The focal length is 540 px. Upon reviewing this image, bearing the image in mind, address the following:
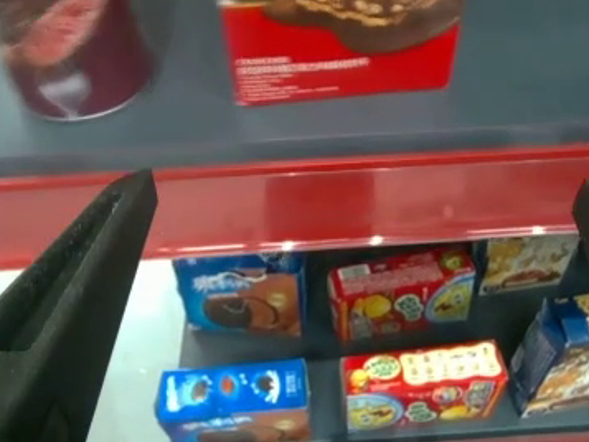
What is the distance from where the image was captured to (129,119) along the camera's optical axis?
0.800ft

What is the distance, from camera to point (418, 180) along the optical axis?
0.23 m

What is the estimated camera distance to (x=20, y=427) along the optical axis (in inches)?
2.90

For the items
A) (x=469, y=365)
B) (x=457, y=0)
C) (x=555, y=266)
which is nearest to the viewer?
(x=457, y=0)

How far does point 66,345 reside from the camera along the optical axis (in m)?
0.09

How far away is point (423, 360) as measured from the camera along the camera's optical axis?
0.49 metres

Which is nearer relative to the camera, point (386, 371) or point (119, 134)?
point (119, 134)

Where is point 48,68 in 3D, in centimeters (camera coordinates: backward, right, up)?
(-22.7, -10.1, 6.3)

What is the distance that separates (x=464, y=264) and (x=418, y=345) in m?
0.10

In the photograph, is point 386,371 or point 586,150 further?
point 386,371

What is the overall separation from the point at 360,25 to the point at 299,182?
6.8 cm

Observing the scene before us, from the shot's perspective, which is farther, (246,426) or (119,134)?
(246,426)

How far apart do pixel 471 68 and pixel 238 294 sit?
0.39 m

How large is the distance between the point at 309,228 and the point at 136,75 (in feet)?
0.35

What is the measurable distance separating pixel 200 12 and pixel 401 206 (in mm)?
161

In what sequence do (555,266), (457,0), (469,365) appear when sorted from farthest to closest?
(555,266) > (469,365) > (457,0)

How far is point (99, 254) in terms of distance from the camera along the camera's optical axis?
99 mm

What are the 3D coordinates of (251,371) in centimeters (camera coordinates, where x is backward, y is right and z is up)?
(-49.6, -3.9, -13.8)

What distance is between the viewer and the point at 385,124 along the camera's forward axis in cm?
22.8

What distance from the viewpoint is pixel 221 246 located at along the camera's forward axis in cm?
23.9

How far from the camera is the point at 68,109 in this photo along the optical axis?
0.793 ft

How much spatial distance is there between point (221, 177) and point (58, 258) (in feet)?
0.43

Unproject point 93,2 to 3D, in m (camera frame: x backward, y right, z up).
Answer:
(-0.215, -0.079, 0.086)
